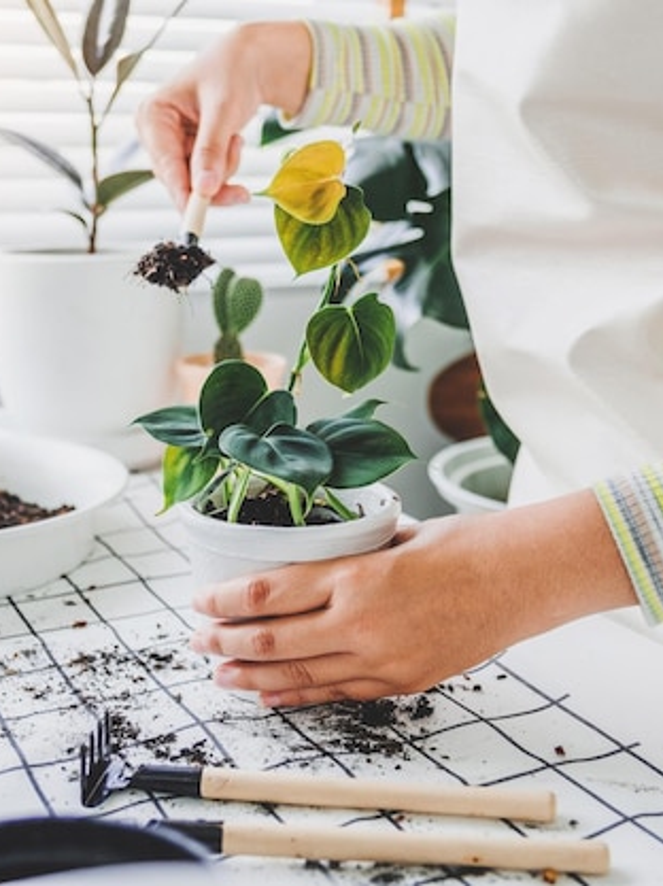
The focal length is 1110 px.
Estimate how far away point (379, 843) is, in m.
0.532
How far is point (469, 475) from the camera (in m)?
1.455
